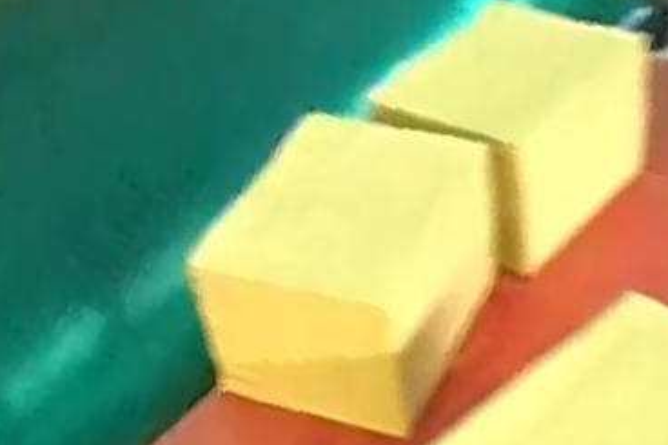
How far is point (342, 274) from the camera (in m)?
0.655
